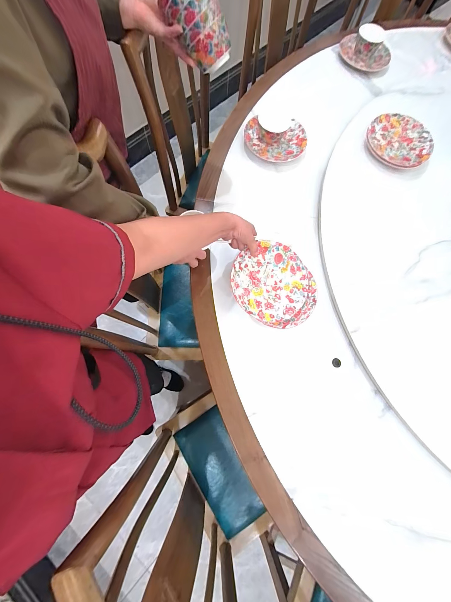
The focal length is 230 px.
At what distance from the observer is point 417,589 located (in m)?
0.487

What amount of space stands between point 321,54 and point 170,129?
97.9 cm

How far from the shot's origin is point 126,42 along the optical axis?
48.4 cm

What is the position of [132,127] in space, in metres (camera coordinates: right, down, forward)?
(-0.574, -1.066, 1.410)

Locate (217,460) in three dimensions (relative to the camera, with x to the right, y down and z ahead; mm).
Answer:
(-27, 525, 756)

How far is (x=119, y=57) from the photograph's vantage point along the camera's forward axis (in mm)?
1043

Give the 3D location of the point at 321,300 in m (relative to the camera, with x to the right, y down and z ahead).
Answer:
(0.257, -0.003, 0.617)

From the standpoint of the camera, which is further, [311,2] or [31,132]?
[311,2]

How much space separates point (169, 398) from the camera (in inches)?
48.69

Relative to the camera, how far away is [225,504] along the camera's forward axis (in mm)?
724

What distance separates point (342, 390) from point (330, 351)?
0.098 metres

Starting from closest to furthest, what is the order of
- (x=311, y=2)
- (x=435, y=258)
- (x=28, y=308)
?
(x=28, y=308), (x=435, y=258), (x=311, y=2)

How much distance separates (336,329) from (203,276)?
38.3 centimetres

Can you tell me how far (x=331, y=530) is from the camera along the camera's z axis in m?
0.497

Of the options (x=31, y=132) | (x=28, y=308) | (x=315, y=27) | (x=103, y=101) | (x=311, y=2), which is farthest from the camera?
(x=315, y=27)

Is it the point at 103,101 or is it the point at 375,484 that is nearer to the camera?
the point at 103,101

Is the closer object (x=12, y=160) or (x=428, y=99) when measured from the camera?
(x=12, y=160)

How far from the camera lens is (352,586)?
480 mm

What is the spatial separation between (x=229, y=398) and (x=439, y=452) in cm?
51.1

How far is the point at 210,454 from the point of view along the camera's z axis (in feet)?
2.490

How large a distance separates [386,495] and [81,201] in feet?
2.730

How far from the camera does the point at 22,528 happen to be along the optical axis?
181 millimetres

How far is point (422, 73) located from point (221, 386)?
4.346 ft
